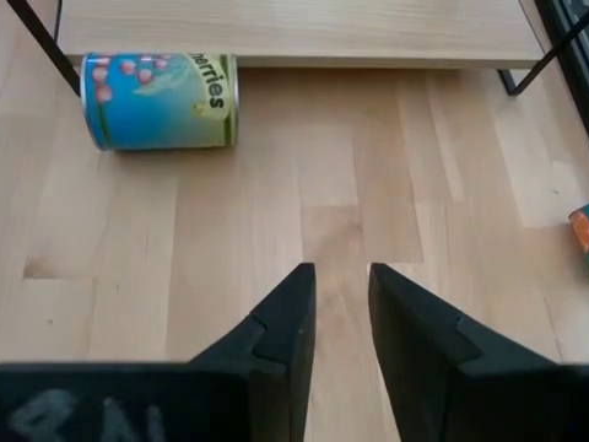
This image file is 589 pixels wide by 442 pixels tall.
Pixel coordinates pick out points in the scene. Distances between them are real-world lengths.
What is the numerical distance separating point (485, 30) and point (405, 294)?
364 mm

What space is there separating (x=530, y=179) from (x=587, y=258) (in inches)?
3.21

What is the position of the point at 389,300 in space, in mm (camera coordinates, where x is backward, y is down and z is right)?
(-87, 17, 21)

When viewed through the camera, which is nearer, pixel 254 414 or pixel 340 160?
pixel 254 414

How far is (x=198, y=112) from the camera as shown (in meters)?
0.272

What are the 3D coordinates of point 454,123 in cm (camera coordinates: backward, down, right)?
(-36.4, -9.0, 14.8)

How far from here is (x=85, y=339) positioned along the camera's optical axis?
0.844 feet

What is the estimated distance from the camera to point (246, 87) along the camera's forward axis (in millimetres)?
353

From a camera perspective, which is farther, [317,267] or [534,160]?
[534,160]

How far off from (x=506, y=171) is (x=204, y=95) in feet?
0.867

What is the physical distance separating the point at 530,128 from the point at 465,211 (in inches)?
4.93

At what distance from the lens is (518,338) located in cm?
28.9

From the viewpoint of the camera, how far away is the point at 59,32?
11.68 inches

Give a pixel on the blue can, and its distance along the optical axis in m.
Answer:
[161,84], 0.265 m

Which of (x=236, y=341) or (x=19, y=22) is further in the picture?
(x=19, y=22)

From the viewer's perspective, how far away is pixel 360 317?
0.282m

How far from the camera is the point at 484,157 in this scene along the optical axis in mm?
352

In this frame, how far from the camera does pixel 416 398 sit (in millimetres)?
74
